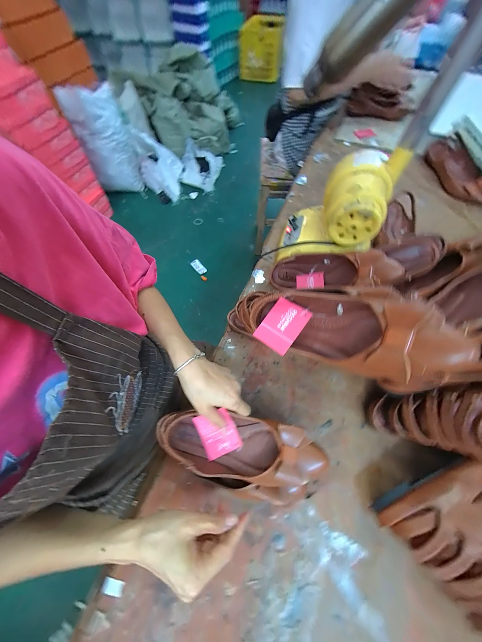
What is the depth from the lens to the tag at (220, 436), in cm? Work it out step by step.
Edges: (199, 415), (217, 459)
True size parallel to the image plane: about 7.5 cm
Apparent size = sqrt((217 - 199)^2 + (459 - 415)^2) = 48 px
Focal length: about 210 px
Distance from the camera = focal length * true size / apparent size = 210 * 7.5 / 48 = 32.8 cm
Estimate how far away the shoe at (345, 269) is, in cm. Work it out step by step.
Edges: (270, 275), (403, 266)
True size parallel to the image plane: about 27.6 cm
Apparent size = sqrt((403 - 270)^2 + (275 - 266)^2) = 133 px
Distance from the camera = focal length * true size / apparent size = 210 * 27.6 / 133 = 43.6 cm
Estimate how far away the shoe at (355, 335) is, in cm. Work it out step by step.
Edges: (256, 291), (481, 380)
True size parallel to the image plane: about 31.8 cm
Apparent size = sqrt((481 - 256)^2 + (380 - 291)^2) = 242 px
Distance from the camera = focal length * true size / apparent size = 210 * 31.8 / 242 = 27.6 cm
